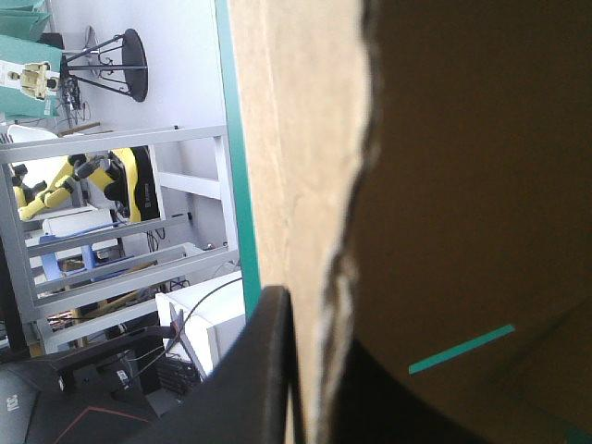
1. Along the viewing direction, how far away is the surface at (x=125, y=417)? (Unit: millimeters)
Somewhere near 1413 millimeters.
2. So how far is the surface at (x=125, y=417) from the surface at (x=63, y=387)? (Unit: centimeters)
Straight line: 27.5 centimeters.
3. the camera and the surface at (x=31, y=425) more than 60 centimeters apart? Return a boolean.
true
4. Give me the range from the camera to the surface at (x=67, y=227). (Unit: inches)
The camera is 161.7 inches from the surface at (x=67, y=227).
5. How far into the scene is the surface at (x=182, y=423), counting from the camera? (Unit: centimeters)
The camera is 6.3 centimeters from the surface at (x=182, y=423).
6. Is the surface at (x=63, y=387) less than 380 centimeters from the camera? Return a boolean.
true
